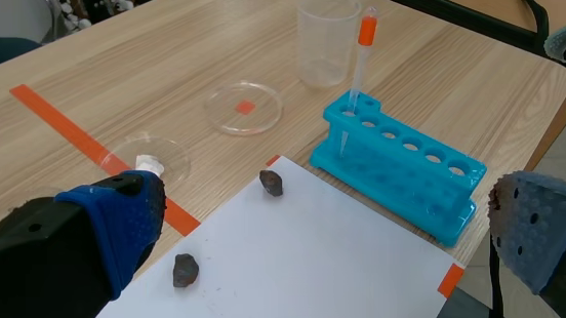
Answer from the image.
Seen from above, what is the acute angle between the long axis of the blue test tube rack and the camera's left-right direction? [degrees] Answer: 39°
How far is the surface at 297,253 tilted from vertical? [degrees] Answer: 89°
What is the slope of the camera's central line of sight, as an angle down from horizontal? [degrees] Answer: 45°
